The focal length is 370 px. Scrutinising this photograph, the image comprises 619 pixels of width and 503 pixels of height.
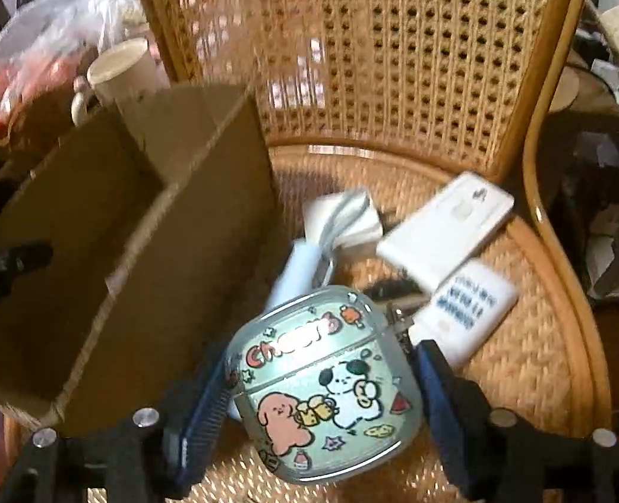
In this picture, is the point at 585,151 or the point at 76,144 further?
the point at 585,151

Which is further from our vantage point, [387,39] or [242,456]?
[387,39]

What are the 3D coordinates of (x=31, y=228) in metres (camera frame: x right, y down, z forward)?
(-0.216, -0.018, 0.223)

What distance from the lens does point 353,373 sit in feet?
0.314

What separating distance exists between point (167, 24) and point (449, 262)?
31.3 cm

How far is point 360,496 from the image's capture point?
6.21 inches

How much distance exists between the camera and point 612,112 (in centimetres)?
29.4

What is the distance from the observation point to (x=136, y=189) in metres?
0.327

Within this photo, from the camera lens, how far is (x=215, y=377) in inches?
3.70

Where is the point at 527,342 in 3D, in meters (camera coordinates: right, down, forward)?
(0.134, 0.057, 0.192)

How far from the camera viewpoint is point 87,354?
113mm

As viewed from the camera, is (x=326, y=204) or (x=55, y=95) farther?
(x=55, y=95)

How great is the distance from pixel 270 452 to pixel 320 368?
0.100ft

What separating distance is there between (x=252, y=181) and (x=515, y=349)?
0.198 metres

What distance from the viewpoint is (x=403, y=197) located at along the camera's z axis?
28.2cm

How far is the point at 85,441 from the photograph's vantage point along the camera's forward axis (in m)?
0.066

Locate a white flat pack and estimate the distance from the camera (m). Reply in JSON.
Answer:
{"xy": [444, 226], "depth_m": 0.237}

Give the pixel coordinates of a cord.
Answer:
(340,219)

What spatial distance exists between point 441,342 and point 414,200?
13.2 cm
